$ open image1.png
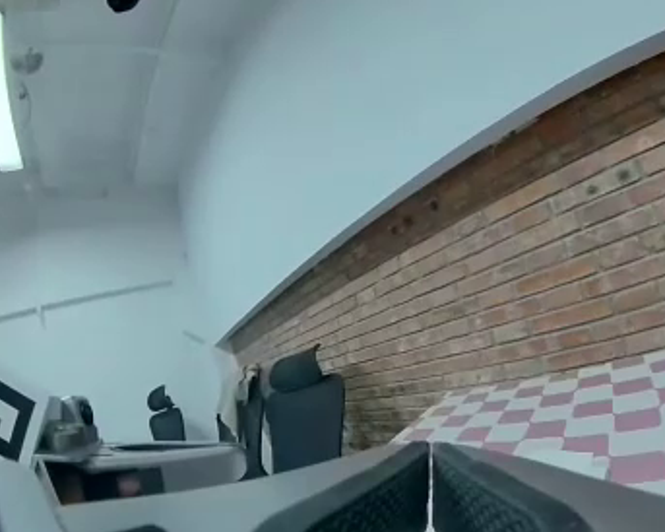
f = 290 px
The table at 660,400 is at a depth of 26.5cm.
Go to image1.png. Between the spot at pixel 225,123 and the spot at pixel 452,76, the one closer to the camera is the spot at pixel 452,76.
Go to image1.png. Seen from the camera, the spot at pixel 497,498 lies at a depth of 5.3cm.
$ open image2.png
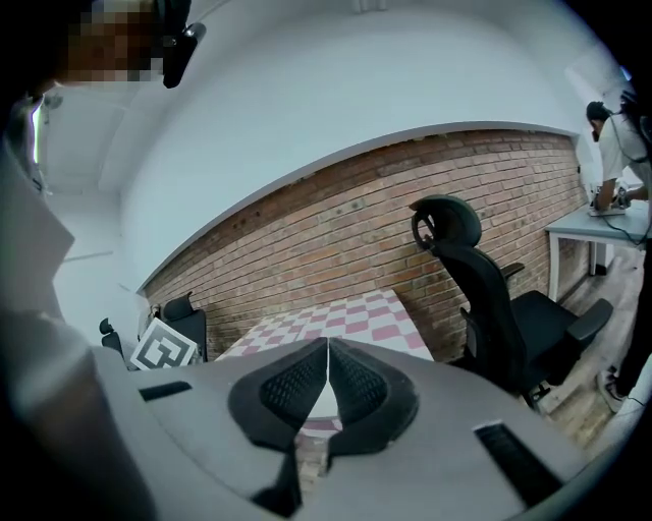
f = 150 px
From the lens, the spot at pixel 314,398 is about 8.3cm away.
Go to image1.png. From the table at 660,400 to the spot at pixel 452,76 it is 88.6cm.
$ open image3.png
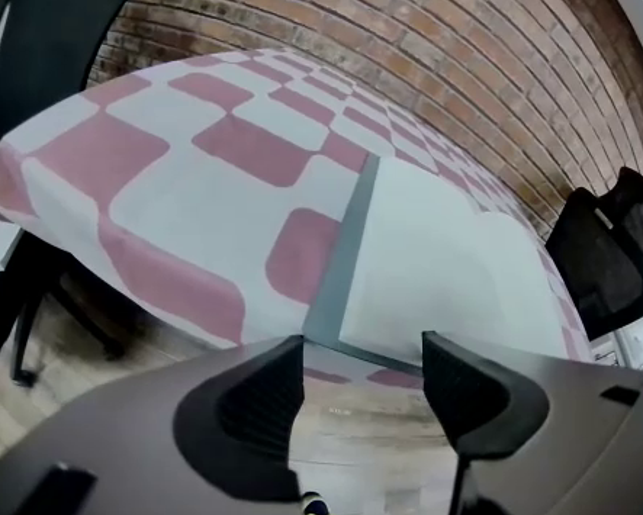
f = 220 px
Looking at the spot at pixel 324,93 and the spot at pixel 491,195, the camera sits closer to the spot at pixel 324,93.
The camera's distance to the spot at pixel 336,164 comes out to 18.5cm.
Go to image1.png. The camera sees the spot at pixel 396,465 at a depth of 8.0cm.
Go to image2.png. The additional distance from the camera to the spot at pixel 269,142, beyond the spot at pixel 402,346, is 28.6cm.
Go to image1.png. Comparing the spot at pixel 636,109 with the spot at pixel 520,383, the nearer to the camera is the spot at pixel 636,109.
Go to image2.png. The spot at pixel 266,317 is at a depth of 90.9cm.
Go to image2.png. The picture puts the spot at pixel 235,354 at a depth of 54.5cm.
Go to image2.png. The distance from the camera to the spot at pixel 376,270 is 75.6cm.
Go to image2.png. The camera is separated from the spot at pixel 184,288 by 111.5cm.
